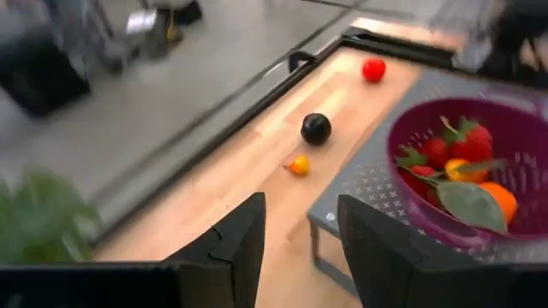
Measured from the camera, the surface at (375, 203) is 28.5 cm away.
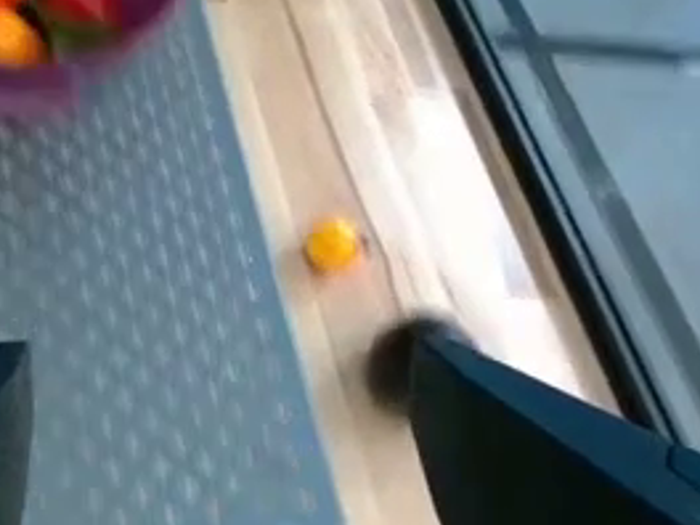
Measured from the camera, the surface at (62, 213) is 31.2 cm away.
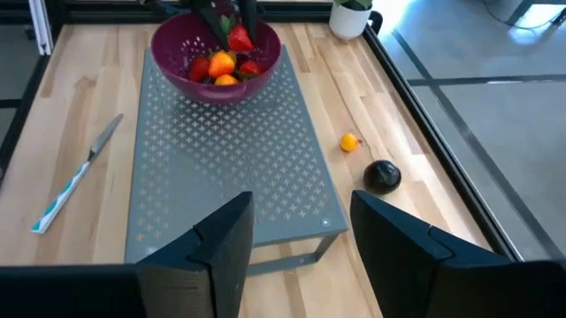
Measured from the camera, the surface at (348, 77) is 65.9 cm away.
